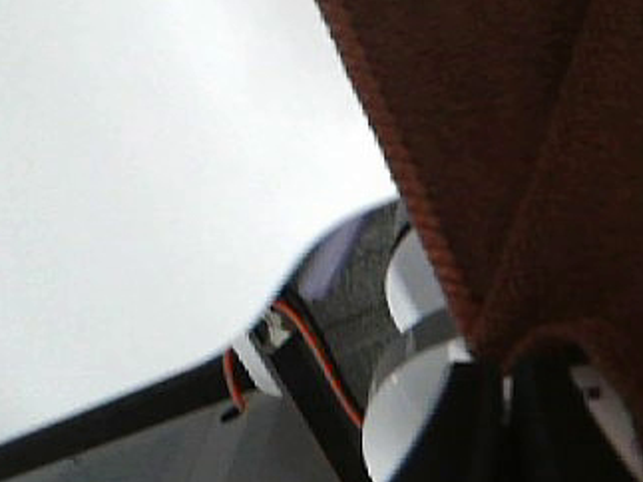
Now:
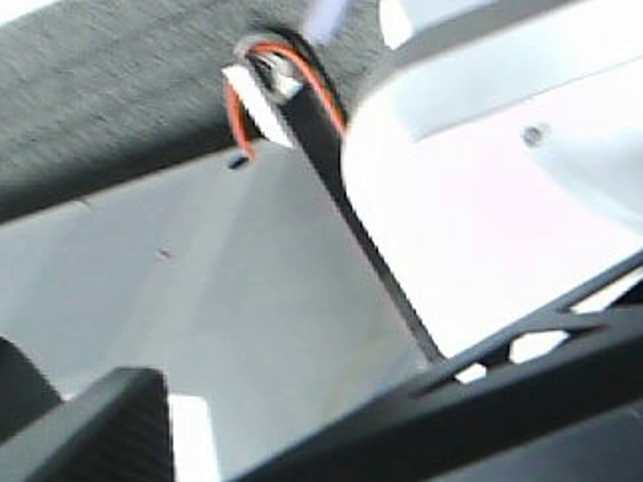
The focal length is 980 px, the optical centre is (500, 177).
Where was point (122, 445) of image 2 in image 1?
on the gripper
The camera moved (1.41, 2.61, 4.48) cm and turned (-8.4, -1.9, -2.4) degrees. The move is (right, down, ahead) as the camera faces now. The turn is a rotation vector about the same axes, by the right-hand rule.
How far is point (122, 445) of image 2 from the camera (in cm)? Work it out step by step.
In image 1: it moves with the camera, so can't triangulate
Estimated depth ≈ 10.3 cm
